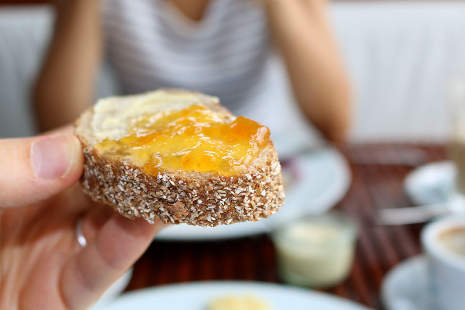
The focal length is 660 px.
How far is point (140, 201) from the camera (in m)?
0.238
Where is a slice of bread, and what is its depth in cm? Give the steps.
Position in the image: (173, 184)
Opposite edges: (75, 132), (280, 205)
Size in the image = √((280 − 75)² + (205 − 132)²) = 218 px
True size ≈ 7.8 cm
Distance from the camera = focal length × true size ÷ size in the image = 660 × 7.8 ÷ 218 = 23.6 cm
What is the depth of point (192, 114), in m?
0.251
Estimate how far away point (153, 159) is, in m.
0.231
